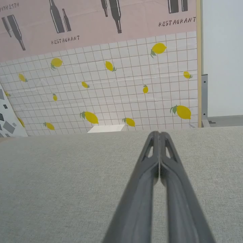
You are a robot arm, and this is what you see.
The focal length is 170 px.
- What's the range from the camera to the pink poster located at x=89, y=26?
- about 861 mm
- closer to camera: the surface at x=15, y=212 or the surface at x=205, y=78?
- the surface at x=15, y=212
- Where along the depth axis is the surface at x=110, y=174, counting from the camera?
- about 326 mm
